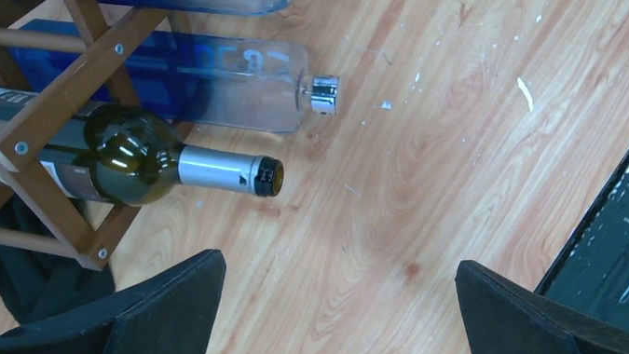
Which side of the photo is the wine bottle near 115,157 not on, left or right?
=> right
Coming at the wine bottle near 115,157 from the side opposite the gripper: is that from the right or left in the image?
=> left
Suppose a robot drags the black cloth near 47,285 a little to the right. Relative to the image, is that toward the centre or away from the centre?
=> toward the centre
